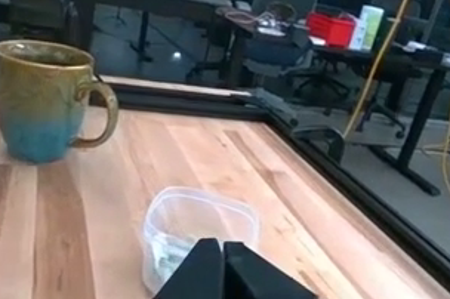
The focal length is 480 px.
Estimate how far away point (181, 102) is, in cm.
78.8
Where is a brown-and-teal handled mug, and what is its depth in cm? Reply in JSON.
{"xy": [46, 85], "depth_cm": 46.2}
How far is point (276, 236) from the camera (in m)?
0.471
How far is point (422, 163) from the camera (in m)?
3.493
